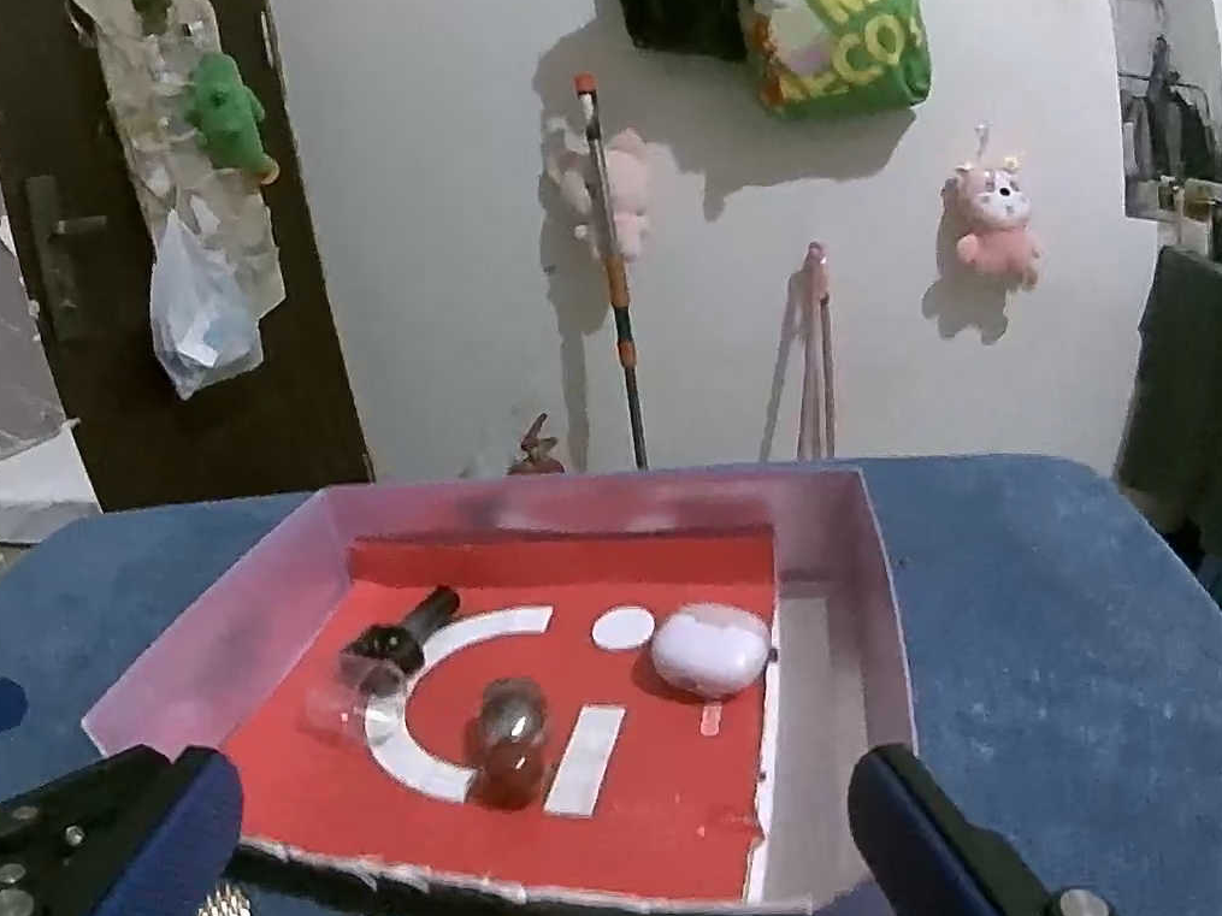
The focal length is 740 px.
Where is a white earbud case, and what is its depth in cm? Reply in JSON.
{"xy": [709, 651], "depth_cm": 31.7}
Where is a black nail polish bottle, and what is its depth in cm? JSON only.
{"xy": [403, 632], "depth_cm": 37.8}
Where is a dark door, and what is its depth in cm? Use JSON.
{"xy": [49, 47], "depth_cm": 75.0}
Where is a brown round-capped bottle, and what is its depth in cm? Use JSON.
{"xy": [507, 739], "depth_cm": 28.6}
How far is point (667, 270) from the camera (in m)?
1.391
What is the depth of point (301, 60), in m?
1.311
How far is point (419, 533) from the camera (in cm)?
44.1
